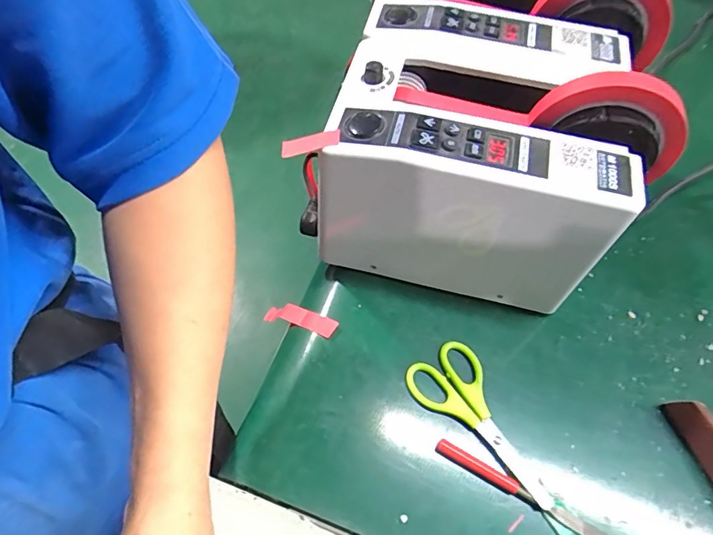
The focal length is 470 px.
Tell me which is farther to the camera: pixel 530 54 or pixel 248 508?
pixel 530 54

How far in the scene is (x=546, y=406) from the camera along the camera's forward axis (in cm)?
36.8

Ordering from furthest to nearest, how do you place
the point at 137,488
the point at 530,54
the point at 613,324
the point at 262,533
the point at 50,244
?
the point at 613,324, the point at 530,54, the point at 262,533, the point at 50,244, the point at 137,488

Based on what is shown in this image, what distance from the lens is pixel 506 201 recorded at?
301 millimetres

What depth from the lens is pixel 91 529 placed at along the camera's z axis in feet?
0.999

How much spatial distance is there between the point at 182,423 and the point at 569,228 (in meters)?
0.256

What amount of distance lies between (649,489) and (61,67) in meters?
0.431

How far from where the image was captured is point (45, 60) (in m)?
0.179

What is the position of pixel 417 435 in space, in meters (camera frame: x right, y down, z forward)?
(0.046, 0.125, 0.352)

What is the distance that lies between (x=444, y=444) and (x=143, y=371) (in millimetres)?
222

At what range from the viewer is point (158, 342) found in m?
0.221

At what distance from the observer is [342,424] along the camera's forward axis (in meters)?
0.356

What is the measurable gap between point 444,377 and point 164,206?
245mm

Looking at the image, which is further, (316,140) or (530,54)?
(530,54)

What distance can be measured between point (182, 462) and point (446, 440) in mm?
203

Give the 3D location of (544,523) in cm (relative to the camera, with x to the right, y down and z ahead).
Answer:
(12.8, 17.5, 32.4)

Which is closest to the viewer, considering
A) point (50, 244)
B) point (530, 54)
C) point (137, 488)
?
point (137, 488)

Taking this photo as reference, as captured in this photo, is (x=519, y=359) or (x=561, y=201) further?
(x=519, y=359)

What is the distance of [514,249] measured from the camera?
1.105 feet

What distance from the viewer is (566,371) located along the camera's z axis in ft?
1.265

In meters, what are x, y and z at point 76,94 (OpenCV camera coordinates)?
(-0.116, -0.072, 0.197)

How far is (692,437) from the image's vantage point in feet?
1.144

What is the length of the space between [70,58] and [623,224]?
0.309 m
